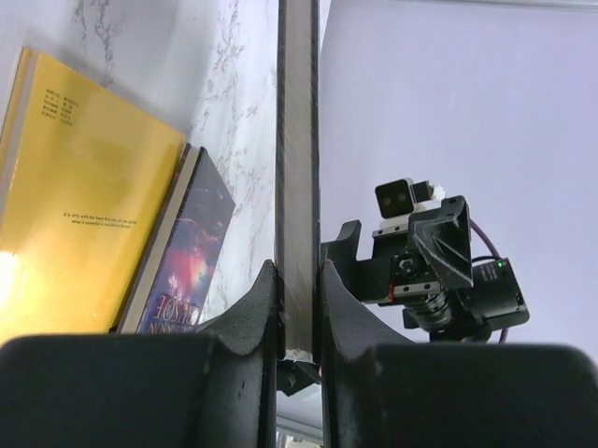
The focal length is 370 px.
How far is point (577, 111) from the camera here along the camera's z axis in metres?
0.748

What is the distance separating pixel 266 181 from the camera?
626mm

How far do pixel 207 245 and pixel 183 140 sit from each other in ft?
0.386

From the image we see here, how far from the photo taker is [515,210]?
2.522 feet

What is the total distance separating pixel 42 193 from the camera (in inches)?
8.19

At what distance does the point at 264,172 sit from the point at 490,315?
0.393 m

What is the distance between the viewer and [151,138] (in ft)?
0.958

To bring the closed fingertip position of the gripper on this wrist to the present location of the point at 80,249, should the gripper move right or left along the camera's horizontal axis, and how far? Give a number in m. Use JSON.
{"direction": "left", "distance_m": 0.148}

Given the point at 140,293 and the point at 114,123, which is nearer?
the point at 114,123

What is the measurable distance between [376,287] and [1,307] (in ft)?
0.930

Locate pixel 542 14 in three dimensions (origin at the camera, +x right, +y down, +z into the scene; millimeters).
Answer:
(502, -445, 763)

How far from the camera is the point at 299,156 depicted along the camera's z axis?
0.456ft

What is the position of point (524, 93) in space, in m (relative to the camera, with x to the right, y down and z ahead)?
(0.468, -0.280, 0.769)

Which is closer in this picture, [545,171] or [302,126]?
[302,126]

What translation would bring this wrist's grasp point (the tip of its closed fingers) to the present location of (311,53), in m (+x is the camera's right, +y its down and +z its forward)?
(0.005, -0.089, 0.000)

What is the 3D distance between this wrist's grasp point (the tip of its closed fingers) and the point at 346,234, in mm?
246

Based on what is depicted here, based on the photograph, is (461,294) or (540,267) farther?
(540,267)

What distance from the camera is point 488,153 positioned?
30.75 inches

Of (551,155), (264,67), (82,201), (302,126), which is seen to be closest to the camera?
(302,126)

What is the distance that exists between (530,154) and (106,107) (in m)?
0.805

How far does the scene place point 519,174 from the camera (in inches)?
30.24

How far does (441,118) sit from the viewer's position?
80.1 cm

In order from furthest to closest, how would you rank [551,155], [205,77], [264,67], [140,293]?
1. [551,155]
2. [264,67]
3. [205,77]
4. [140,293]

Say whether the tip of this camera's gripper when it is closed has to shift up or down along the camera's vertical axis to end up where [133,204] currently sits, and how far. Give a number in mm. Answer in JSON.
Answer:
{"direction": "up", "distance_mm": 35}

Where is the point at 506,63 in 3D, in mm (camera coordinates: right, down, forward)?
(435, -347, 777)

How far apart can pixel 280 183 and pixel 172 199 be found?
0.209 meters

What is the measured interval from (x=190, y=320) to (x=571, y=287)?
2.494 feet
